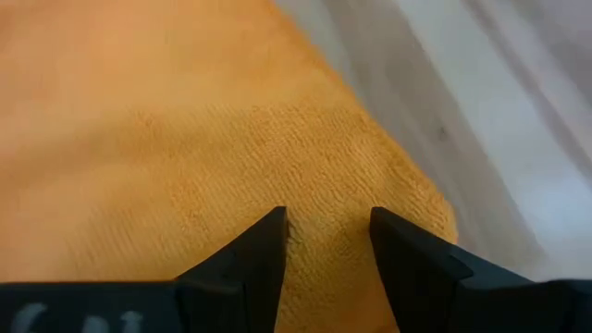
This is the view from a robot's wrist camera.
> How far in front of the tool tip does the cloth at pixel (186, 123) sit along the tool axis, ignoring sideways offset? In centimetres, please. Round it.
About 3 centimetres
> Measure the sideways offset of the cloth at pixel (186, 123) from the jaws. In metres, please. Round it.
Left by 0.06 metres
